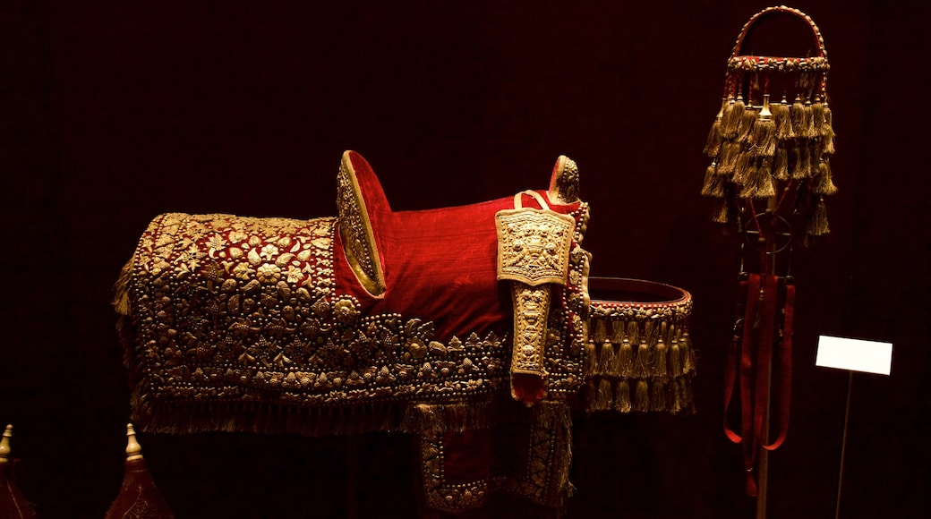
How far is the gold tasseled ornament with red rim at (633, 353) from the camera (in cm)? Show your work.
Edges: (639, 279), (639, 412)
Physical size ≈ 32.6 cm
Size in pixels = 412 − 279 = 133 px
Focal length ≈ 830 px
Depth = focal length × physical size / size in pixels = 830 × 32.6 / 133 = 203.4 cm
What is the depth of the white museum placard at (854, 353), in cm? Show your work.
Edges: (816, 350), (891, 359)
Physical size ≈ 19.5 cm
Size in pixels = √((891 − 816)² + (359 − 350)²) = 76 px
Depth = focal length × physical size / size in pixels = 830 × 19.5 / 76 = 213.0 cm
